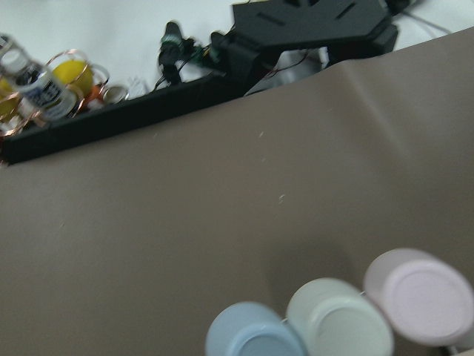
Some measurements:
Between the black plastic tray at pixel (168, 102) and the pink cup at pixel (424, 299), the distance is 16.5 inches.
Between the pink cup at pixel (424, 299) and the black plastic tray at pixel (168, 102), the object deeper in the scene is the black plastic tray.
